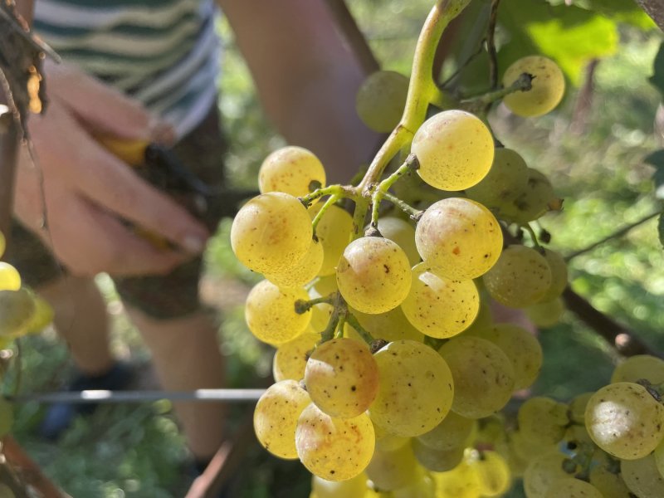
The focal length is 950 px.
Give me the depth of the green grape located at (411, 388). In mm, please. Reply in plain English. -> The depth of the green grape located at (411, 388) is 160 millimeters.
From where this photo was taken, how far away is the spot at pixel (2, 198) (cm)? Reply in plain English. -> From the lens, the spot at pixel (2, 198) is about 17.3 centimeters away.
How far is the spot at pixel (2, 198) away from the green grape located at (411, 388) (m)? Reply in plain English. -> Straight-line distance, the spot at pixel (2, 198) to the green grape located at (411, 388): 0.081 meters.
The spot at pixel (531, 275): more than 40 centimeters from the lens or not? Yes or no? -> no
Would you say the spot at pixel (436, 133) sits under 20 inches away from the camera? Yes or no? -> yes
